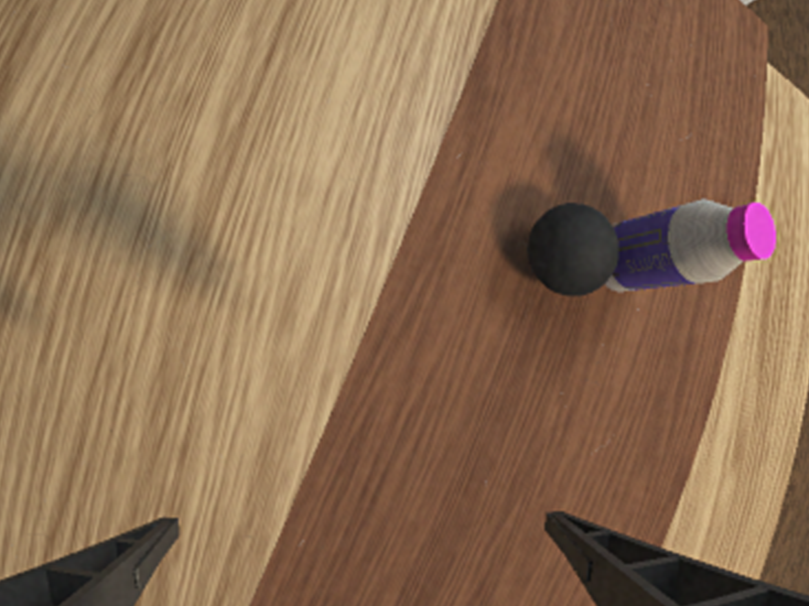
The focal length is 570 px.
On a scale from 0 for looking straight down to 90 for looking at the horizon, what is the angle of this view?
roughly 18°

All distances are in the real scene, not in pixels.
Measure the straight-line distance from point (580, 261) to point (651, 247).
roughly 5 centimetres

